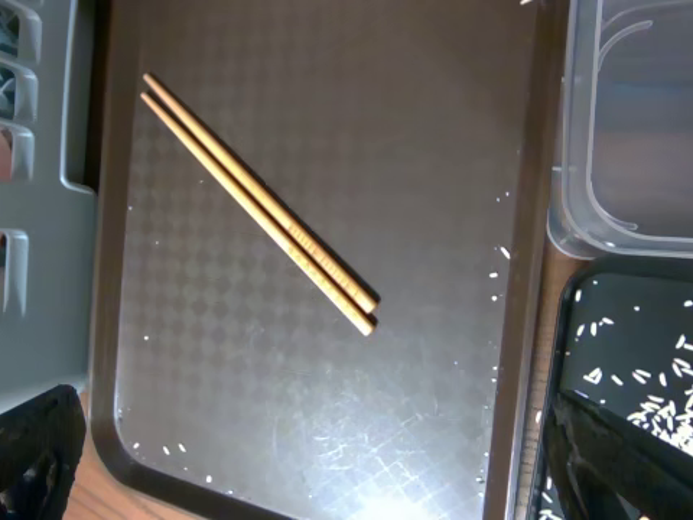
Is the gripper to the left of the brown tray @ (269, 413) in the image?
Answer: No.
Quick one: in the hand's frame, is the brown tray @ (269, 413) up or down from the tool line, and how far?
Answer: Down by 152 mm.
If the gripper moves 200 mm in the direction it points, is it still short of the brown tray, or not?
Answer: No.
